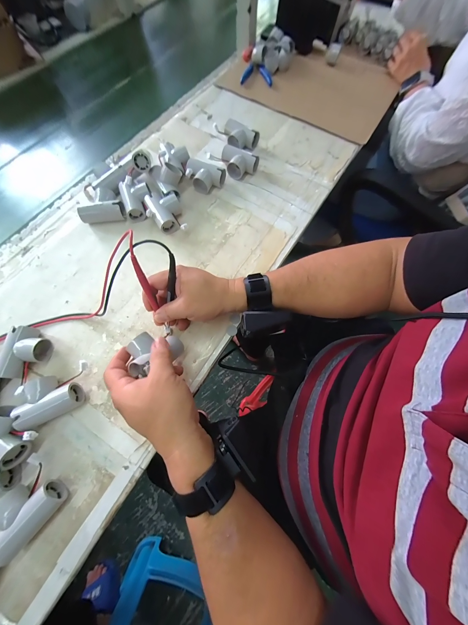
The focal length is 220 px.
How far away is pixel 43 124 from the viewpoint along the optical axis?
0.674m

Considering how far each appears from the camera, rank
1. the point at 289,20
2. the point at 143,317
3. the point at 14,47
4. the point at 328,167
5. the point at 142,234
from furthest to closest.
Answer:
the point at 289,20
the point at 14,47
the point at 328,167
the point at 142,234
the point at 143,317

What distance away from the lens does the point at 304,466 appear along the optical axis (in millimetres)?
275

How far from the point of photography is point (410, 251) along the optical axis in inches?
10.55

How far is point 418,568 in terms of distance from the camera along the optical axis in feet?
0.463

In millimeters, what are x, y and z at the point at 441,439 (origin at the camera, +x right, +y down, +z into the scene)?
(148, 90, 157)

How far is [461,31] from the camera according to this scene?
56.8 cm

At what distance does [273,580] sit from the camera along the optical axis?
0.669ft

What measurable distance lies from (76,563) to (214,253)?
46.0 cm

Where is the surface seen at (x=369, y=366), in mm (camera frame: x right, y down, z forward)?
(160, 63, 261)

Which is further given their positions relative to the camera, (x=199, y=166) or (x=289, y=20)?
(x=289, y=20)

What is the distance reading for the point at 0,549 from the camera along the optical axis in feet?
0.823

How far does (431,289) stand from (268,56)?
0.734m

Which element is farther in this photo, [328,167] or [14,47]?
[14,47]

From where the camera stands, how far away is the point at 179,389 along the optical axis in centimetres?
25.1

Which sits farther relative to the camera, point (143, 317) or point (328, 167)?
point (328, 167)

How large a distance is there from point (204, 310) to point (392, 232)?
2.501 feet

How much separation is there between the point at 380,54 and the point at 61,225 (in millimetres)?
948

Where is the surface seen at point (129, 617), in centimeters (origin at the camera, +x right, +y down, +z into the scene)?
(-27.0, 79.3, 58.8)

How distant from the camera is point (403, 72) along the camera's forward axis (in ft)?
1.810

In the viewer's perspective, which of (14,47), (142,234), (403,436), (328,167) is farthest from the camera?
(14,47)

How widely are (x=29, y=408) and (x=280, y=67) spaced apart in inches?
36.09

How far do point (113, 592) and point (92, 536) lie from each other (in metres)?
0.789
